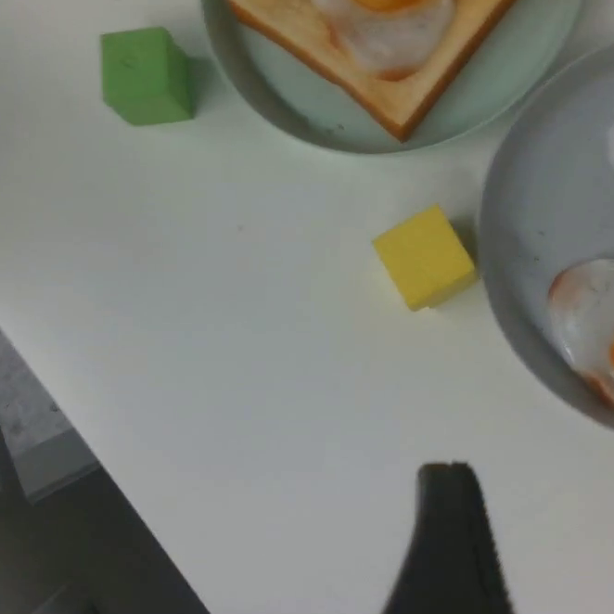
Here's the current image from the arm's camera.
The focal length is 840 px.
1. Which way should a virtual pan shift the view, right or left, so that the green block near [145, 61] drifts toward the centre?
left
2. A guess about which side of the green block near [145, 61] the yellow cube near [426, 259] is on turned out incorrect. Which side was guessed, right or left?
left
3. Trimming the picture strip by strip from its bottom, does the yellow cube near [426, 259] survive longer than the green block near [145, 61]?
no
